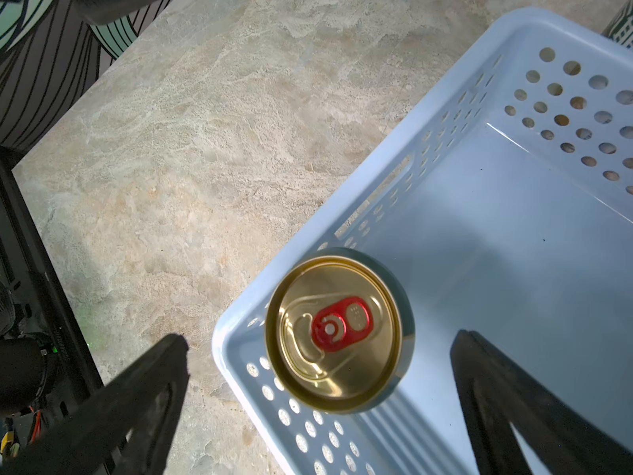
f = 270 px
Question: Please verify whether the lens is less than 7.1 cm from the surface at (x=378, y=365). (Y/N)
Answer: N.

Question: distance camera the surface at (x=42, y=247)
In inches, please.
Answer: 12.2 in.

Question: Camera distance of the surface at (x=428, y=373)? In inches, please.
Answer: 7.5 in.

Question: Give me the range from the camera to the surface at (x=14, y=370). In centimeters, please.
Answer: 23.0 cm.

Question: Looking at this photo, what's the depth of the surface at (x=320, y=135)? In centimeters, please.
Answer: 26.2 cm.

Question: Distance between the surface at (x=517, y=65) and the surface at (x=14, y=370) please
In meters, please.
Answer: 0.447 m.

